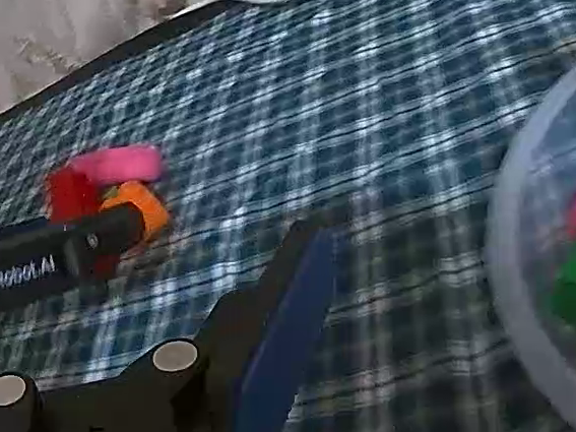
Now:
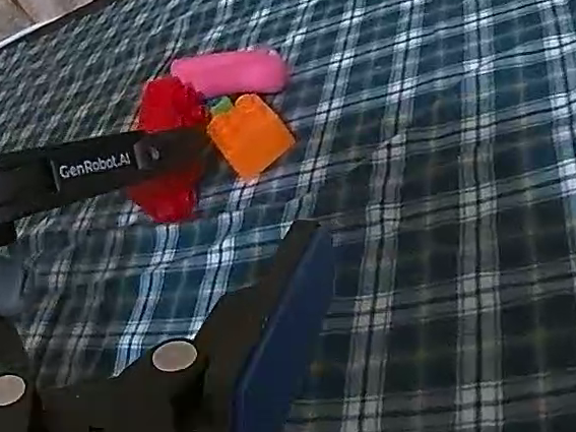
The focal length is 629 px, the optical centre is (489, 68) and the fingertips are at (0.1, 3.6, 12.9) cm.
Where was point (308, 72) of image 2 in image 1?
[180, 162]
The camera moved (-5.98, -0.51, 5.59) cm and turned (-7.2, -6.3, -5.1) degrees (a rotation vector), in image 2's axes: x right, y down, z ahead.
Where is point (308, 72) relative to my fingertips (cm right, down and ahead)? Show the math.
In image 1: (180, 162)
Lens distortion: too large to triangulate
Depth by eye ≈ 32.8 cm
Right of the camera ≈ -9.8 cm
Down from the camera ≈ 0.2 cm
Offset = (right, down, depth) − fingertips = (-9.8, 0.2, 32.8) − (0.1, 3.6, 12.9) = (-9.9, -3.4, 19.9) cm
Between the fingers? no
